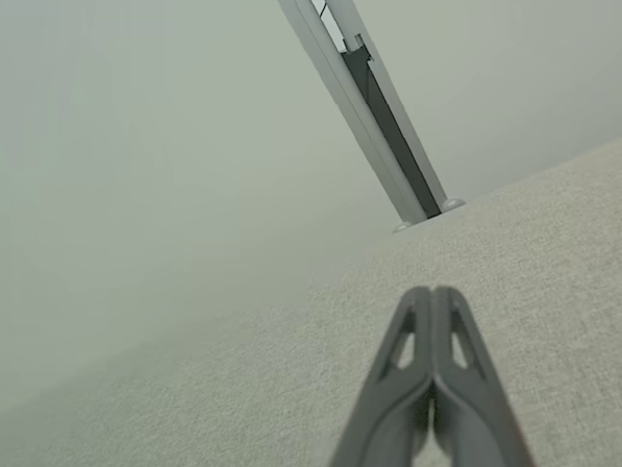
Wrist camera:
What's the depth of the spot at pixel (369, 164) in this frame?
29.3 inches
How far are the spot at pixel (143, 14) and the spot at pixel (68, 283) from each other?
18.0 inches
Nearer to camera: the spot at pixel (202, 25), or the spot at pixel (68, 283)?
The spot at pixel (202, 25)
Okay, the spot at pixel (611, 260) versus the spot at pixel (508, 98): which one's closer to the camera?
The spot at pixel (611, 260)
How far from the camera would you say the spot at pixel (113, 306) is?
37.3 inches
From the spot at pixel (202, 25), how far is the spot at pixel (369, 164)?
10.6 inches
